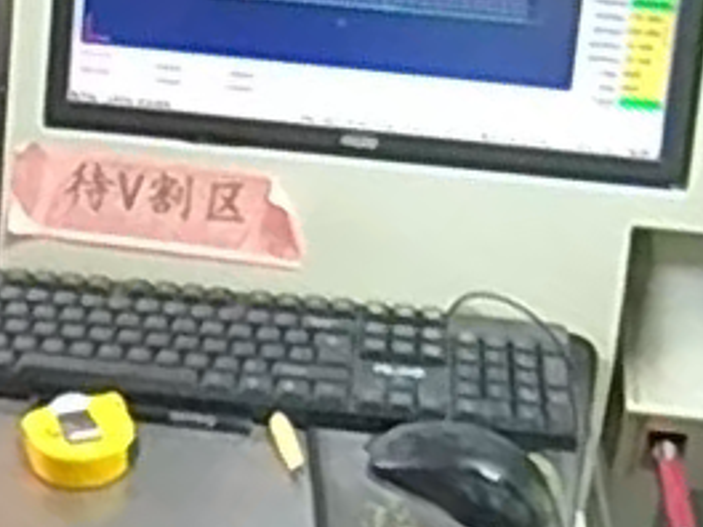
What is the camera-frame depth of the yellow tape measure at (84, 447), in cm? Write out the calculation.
Opposite edges: (20, 441), (137, 441)
Actual size across the line of sight ≈ 6.9 cm
Apparent size = 137 - 20 = 117 px
Focal length ≈ 1490 px
Distance = focal length × actual size / apparent size = 1490 × 6.9 / 117 = 87.9 cm
